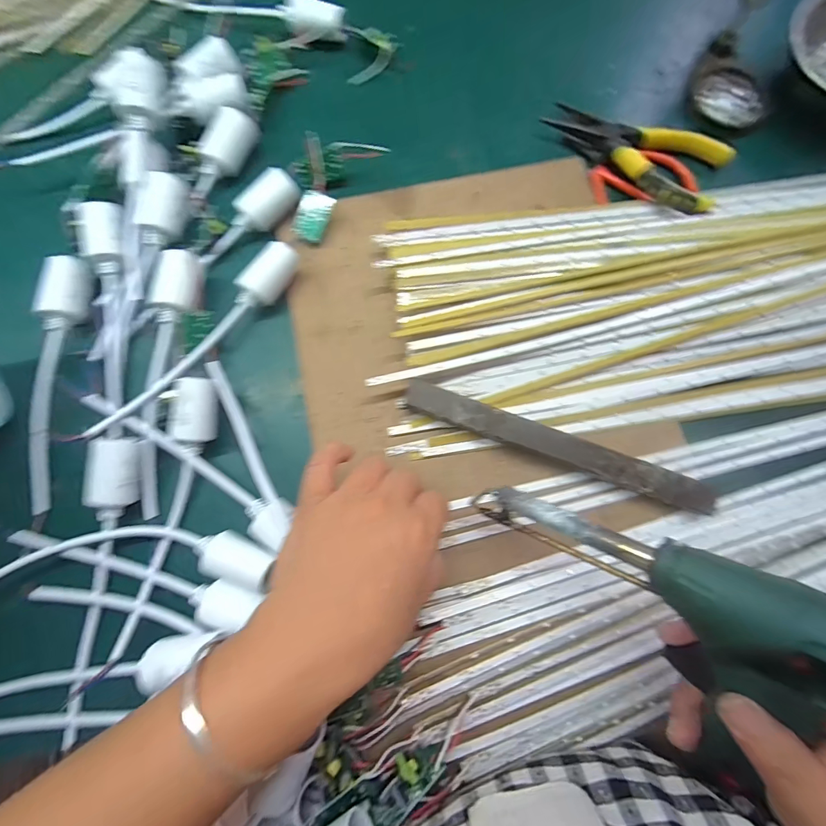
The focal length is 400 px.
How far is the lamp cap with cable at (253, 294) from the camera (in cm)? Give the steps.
Opposite edges: (283, 242), (93, 437)
Real size ≈ 19.7 cm
Size in pixels = sqrt((283 - 93)^2 + (437 - 242)^2) = 272 px
Distance = focal length * real size / size in pixels = 400 * 19.7 / 272 = 29.0 cm
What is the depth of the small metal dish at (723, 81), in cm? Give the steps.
Opposite edges: (710, 41), (755, 126)
Real size ≈ 8.5 cm
Size in pixels = sqrt((755 - 710)^2 + (126 - 41)^2) = 96 px
Distance = focal length * real size / size in pixels = 400 * 8.5 / 96 = 35.4 cm
